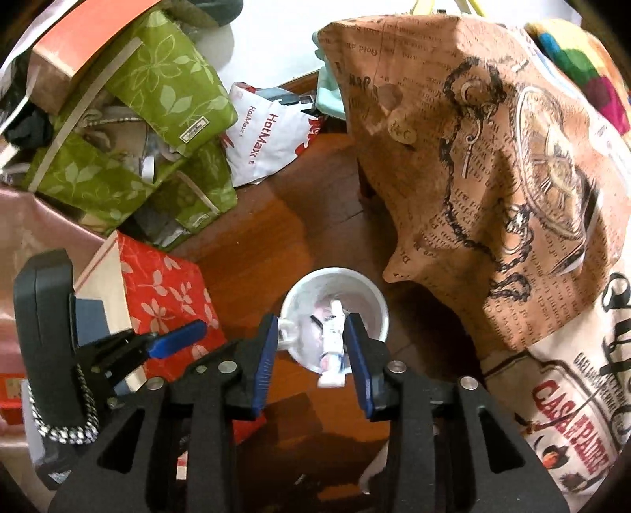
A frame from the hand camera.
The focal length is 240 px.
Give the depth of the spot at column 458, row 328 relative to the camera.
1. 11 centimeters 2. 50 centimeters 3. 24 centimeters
2. 50 centimeters
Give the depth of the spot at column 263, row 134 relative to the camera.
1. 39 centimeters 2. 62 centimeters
2. 62 centimeters
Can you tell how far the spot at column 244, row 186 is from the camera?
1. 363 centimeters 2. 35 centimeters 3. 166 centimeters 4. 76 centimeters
4. 76 centimeters
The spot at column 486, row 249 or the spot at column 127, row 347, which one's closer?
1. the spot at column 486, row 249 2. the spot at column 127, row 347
2. the spot at column 127, row 347
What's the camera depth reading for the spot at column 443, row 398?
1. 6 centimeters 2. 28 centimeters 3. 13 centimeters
1. 6 centimeters
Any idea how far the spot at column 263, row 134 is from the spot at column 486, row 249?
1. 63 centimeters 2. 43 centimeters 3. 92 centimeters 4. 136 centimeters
1. 63 centimeters
